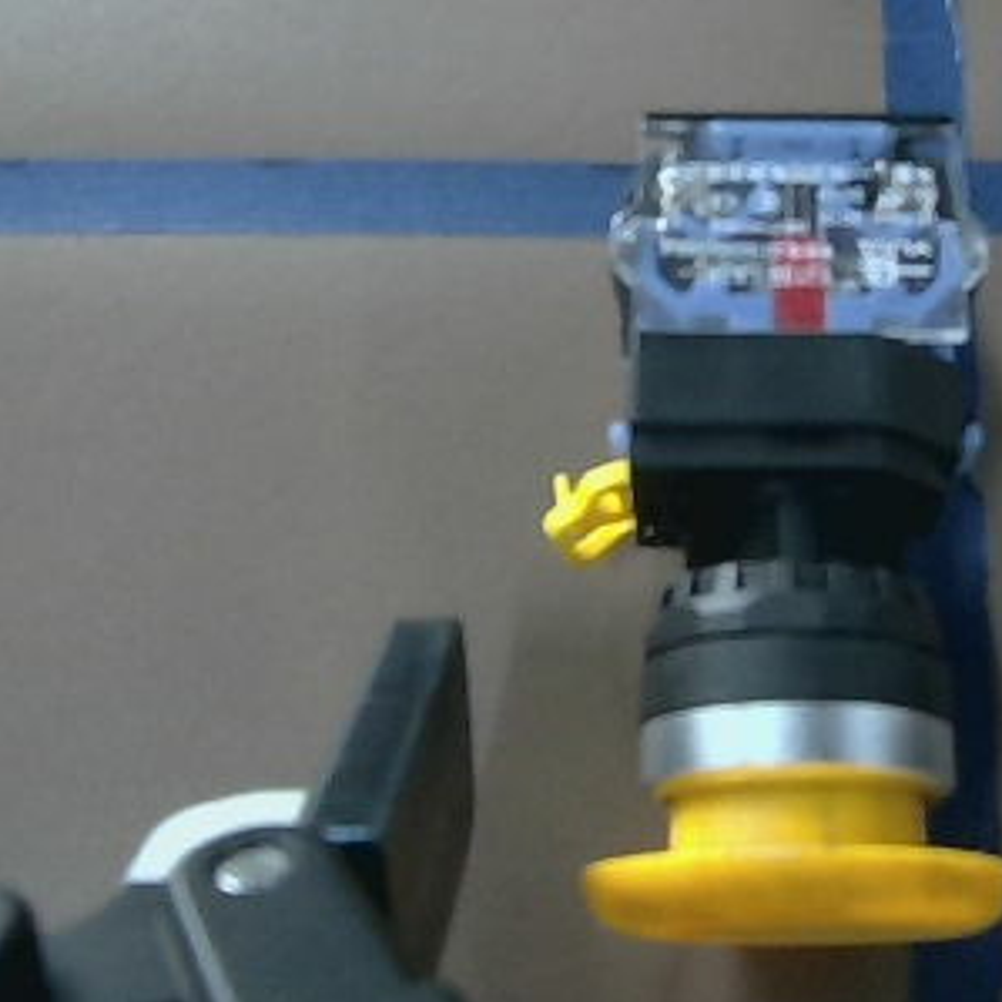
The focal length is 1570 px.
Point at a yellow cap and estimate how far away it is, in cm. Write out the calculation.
Location: (785, 852)
Opposite edges: (799, 765), (799, 943)
Size in the image = 943 - 765 = 178 px
Physical size ≈ 1.4 cm
Depth = focal length · physical size / size in the image = 1570 · 1.4 / 178 = 12.3 cm
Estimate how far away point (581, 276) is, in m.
0.18
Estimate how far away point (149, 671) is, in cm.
16.5
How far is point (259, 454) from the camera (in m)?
0.17
